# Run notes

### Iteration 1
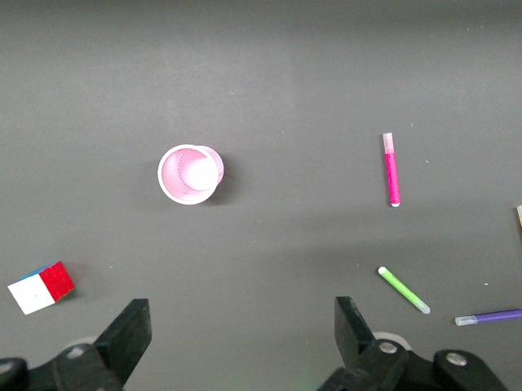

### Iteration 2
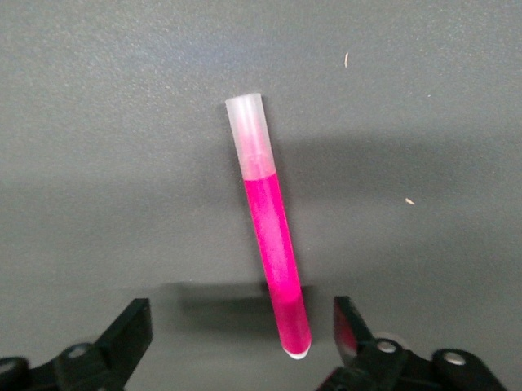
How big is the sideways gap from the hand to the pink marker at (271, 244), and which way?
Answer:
0.014 metres right
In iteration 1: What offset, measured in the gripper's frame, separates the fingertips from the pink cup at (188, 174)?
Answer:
0.122 metres left, 0.070 metres up, 0.402 metres forward
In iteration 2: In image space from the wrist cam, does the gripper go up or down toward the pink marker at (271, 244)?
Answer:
up
